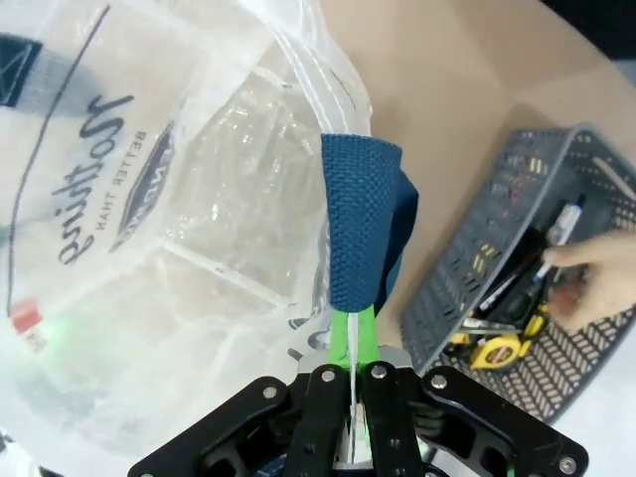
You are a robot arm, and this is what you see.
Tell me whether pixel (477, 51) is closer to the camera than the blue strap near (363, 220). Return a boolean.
False
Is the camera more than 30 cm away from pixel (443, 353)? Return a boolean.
True
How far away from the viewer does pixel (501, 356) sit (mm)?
427 mm.
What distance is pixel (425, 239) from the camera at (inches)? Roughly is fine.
16 in.
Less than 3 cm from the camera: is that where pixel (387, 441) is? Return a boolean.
False
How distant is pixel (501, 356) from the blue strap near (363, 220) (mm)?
419 mm.
